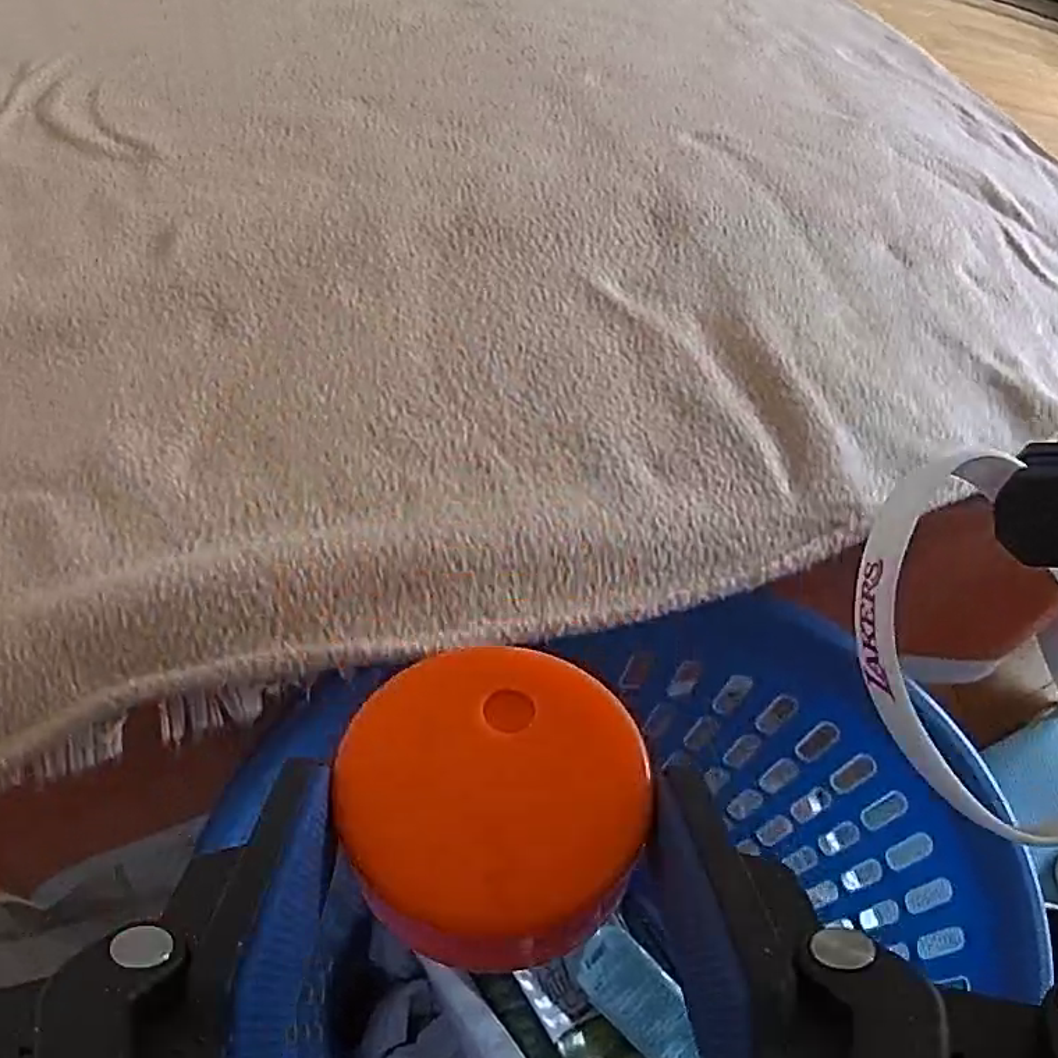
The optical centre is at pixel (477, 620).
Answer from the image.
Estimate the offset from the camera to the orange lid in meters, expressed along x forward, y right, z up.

(0.114, 0.001, -0.029)

